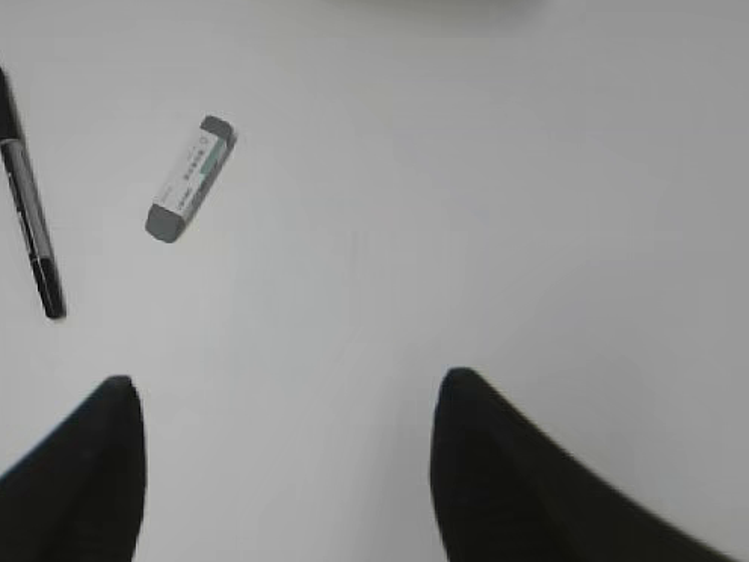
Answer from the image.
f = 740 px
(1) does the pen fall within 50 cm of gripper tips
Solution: Yes.
